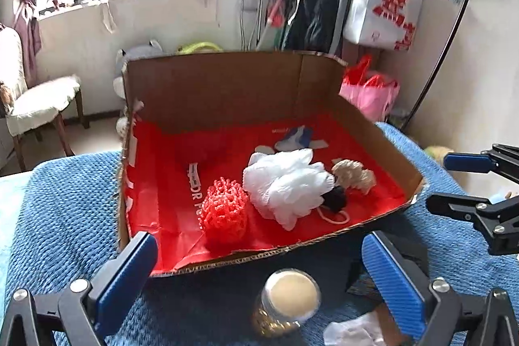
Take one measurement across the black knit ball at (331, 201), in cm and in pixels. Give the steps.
True size ≈ 3.1 cm
Endpoints: (324, 207), (345, 193)
Size in pixels = √((345 − 324)² + (207 − 193)²) = 25 px
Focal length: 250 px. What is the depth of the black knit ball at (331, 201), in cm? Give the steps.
Depth = focal length × true size / size in pixels = 250 × 3.1 / 25 = 31.0 cm
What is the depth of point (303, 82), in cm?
42.7
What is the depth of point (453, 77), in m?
0.782
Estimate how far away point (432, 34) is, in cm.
82.3
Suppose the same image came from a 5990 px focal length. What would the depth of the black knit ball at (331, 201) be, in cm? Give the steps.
Depth = focal length × true size / size in pixels = 5990 × 3.1 / 25 = 742.8 cm
